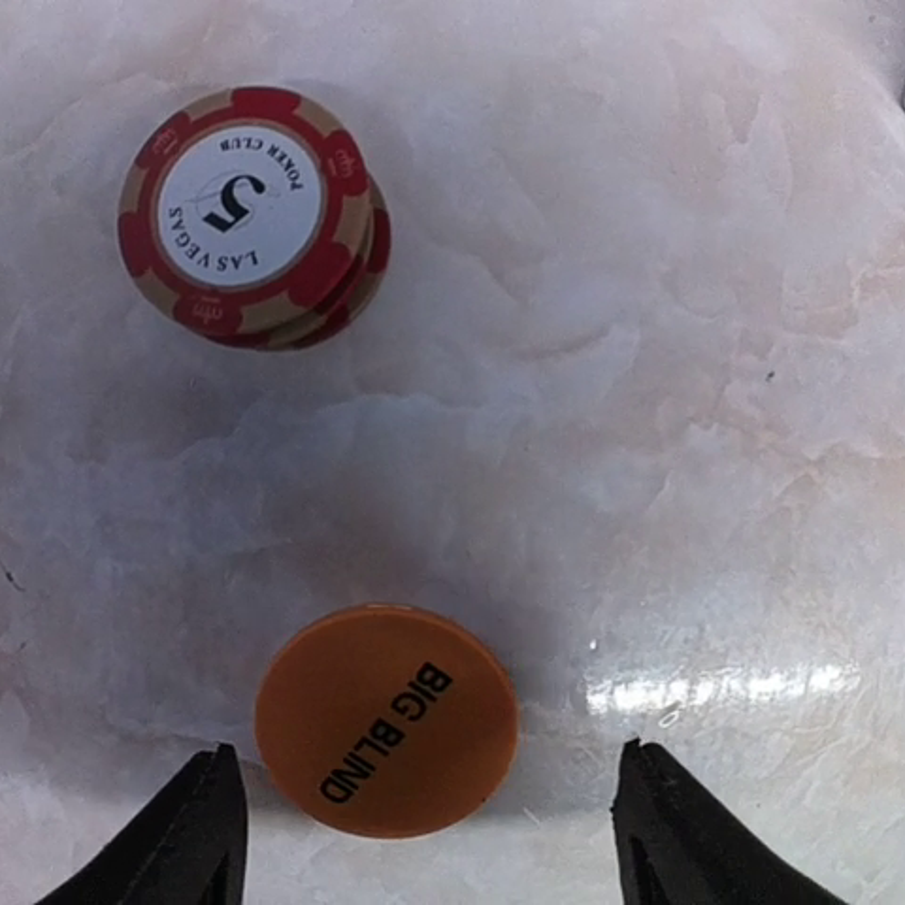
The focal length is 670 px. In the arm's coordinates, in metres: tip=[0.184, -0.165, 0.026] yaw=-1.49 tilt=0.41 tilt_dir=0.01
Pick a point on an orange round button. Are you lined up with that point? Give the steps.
Orange round button: pixel (387, 711)
Where the gripper would land: (428, 775)
Offset right in the picture ≈ -0.005 m
Offset up in the picture ≈ 0.009 m
Picture right, in the arm's axes = (cos(yaw), sin(yaw)) = (cos(-1.49), sin(-1.49)) = (0.081, -0.997)
Picture up, in the arm's axes = (-sin(yaw), cos(yaw)) = (0.997, 0.081)
Move = offset right × picture right + offset up × picture up = -0.005 × (0.081, -0.997) + 0.009 × (0.997, 0.081) = (0.009, 0.006) m
Goal = tip + move = (0.184, -0.165) + (0.009, 0.006) = (0.193, -0.159) m
Distance to move = √(0.009² + 0.006²) = 0.011 m
Lined up (within 0.02 m)? 0.011 < 0.02, so yes
